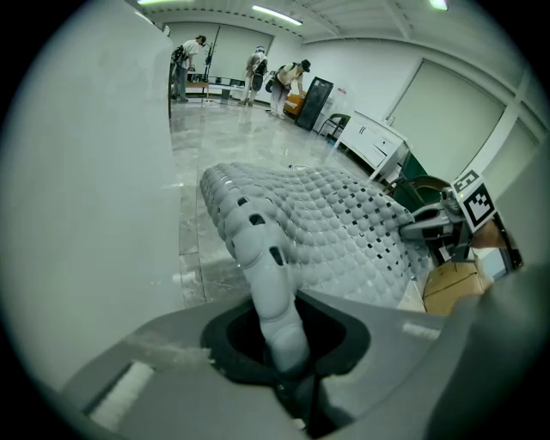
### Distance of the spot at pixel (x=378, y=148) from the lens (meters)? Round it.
1.39 meters

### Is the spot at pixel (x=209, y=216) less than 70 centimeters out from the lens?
Yes

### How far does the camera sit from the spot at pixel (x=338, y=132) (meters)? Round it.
2.29 meters

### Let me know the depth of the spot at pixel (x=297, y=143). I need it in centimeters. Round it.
143 centimeters

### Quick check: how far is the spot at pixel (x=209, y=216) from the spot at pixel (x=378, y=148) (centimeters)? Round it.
218 centimeters

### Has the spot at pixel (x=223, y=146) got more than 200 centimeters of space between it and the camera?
No

